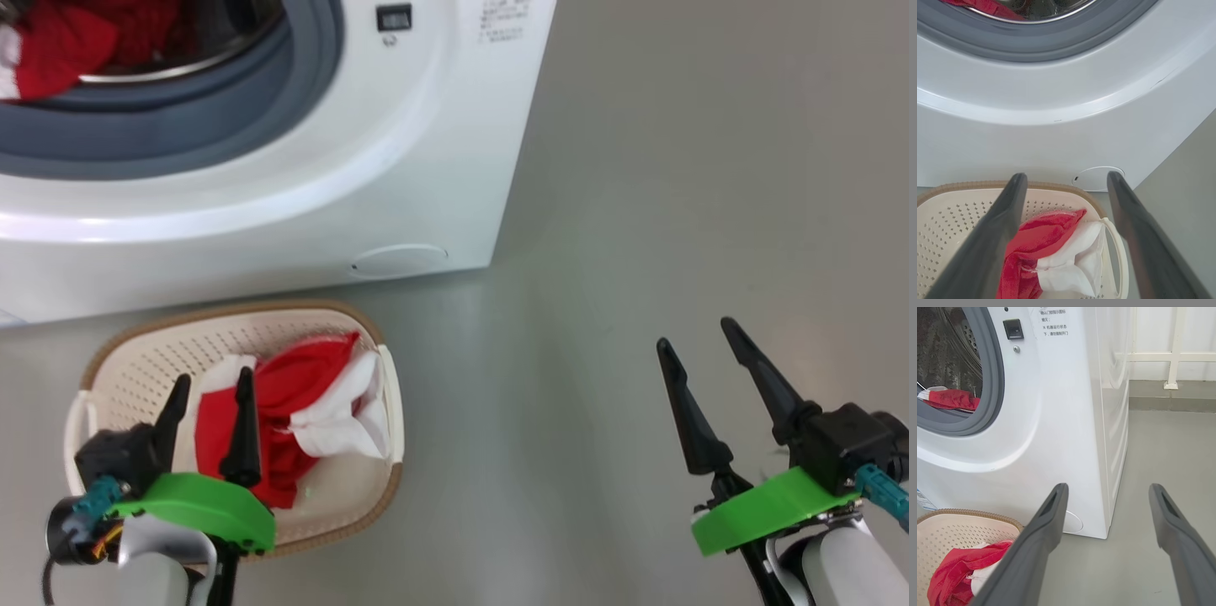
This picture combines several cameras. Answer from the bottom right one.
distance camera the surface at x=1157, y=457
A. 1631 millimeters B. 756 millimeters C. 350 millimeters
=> B.
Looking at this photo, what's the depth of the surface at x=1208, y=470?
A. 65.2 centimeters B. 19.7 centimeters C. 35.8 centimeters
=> A.
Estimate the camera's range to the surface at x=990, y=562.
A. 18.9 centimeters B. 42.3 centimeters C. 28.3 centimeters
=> B.
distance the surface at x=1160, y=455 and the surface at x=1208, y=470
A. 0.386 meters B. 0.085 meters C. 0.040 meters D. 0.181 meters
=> D.
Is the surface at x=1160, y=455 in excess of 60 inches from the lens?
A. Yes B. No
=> B.
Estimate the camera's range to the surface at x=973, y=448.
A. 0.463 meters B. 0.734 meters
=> A.
